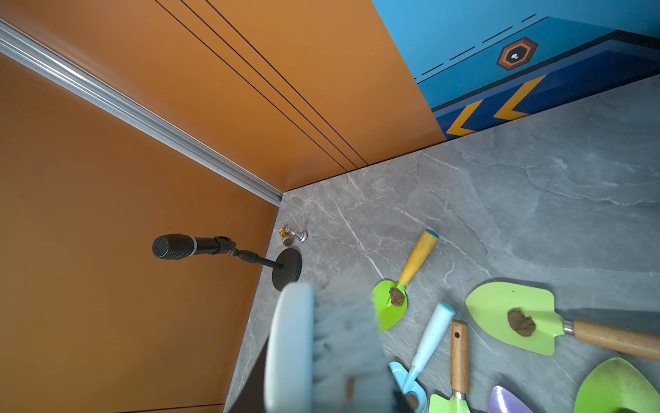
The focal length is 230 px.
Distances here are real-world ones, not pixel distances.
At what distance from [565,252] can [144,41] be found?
2.506 ft

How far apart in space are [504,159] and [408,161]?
18.0 cm

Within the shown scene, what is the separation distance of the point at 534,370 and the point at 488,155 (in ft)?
1.00

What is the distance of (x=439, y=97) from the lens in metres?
0.43

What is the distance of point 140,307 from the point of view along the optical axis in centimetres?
57.8

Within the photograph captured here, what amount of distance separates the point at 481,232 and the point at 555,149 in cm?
15.9

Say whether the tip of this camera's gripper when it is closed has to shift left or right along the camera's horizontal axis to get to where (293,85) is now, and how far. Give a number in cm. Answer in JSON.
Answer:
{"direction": "left", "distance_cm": 6.1}

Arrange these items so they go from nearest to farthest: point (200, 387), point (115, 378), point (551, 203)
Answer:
1. point (551, 203)
2. point (115, 378)
3. point (200, 387)

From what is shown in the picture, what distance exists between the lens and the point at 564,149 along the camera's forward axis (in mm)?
347

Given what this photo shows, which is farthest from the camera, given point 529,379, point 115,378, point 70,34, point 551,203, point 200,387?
point 200,387

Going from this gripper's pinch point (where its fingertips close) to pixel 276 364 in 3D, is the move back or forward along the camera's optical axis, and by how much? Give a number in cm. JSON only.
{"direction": "back", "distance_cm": 3.3}

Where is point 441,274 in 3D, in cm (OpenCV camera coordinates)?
(20.2, 11.4, 39.2)

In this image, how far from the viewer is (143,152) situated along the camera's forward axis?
0.63 meters

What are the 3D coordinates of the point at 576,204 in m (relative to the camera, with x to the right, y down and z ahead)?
(0.345, 0.004, 0.314)

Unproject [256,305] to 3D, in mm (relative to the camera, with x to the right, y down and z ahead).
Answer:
(-201, 295, 704)

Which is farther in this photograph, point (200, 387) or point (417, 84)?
point (200, 387)

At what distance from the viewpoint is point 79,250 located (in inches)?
20.33

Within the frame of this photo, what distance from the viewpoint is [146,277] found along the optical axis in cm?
59.4

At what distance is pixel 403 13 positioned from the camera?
0.33m

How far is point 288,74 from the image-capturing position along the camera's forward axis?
0.45m

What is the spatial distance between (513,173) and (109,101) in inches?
35.03

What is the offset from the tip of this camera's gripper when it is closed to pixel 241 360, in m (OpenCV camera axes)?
(-0.230, 0.366, 0.556)

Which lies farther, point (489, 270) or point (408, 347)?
point (408, 347)

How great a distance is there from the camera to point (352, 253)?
21.22 inches

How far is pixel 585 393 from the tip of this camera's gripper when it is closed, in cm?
34.2

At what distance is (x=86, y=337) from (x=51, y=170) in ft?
1.14

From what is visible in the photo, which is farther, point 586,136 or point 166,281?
point 166,281
